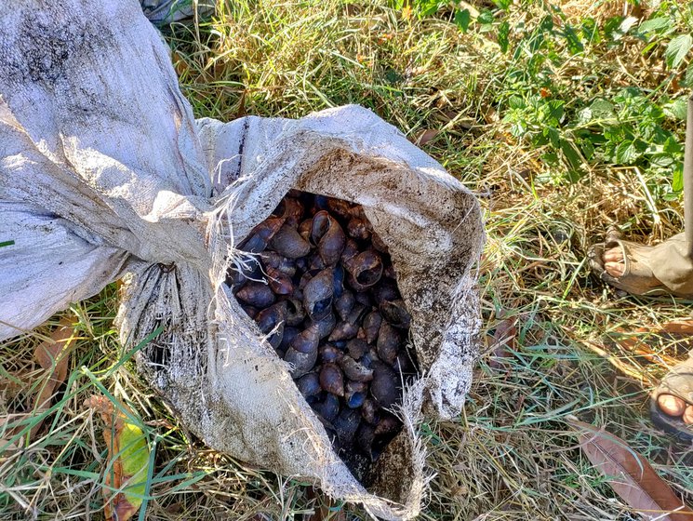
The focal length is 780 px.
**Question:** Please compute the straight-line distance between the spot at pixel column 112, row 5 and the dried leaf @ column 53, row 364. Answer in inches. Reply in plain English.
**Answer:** About 19.2 inches, straight-line.

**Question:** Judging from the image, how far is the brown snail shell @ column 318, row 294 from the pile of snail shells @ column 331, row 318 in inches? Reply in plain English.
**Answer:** About 2.1 inches.

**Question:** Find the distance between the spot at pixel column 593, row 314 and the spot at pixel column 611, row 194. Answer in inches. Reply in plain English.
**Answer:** ~8.2 inches

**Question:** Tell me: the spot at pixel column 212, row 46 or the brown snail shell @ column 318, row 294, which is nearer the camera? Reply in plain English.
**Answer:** That would be the brown snail shell @ column 318, row 294.

